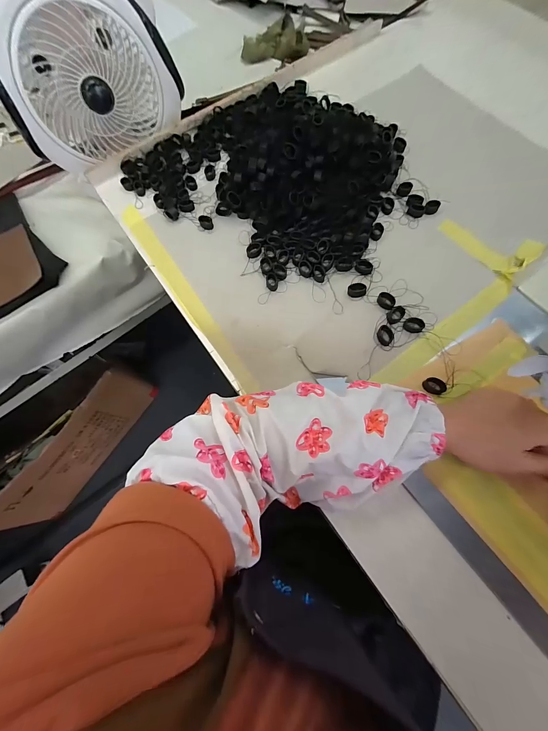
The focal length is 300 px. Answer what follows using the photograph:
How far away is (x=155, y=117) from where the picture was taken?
0.486m

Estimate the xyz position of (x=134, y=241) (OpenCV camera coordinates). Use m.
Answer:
(-0.191, -0.170, 0.407)

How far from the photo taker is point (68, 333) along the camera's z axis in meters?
0.573

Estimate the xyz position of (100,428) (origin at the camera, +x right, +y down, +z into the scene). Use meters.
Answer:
(-0.585, 0.213, 1.001)

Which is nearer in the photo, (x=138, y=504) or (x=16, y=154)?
(x=138, y=504)

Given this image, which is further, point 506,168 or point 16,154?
point 16,154

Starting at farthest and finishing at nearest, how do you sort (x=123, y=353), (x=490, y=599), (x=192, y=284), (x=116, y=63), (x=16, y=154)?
(x=123, y=353) → (x=16, y=154) → (x=116, y=63) → (x=192, y=284) → (x=490, y=599)

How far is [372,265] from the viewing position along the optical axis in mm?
362

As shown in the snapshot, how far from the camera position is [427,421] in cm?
24.5

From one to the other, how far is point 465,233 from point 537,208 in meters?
0.143

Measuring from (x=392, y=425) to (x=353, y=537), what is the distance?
11.8 cm

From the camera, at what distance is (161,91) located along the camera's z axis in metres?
0.469

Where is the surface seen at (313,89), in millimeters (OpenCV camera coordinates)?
(64, -450, 485)

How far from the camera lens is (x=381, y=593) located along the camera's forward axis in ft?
0.855

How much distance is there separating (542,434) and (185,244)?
42.9 cm

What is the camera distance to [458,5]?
0.546 m

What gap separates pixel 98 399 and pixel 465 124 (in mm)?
1073

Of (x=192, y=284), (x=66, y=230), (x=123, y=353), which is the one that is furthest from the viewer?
(x=123, y=353)

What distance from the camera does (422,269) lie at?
360 millimetres

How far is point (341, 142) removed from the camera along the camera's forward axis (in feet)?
1.299

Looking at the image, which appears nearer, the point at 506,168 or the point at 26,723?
the point at 26,723

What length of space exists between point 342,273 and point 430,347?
0.443ft

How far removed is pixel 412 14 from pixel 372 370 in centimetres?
69.7
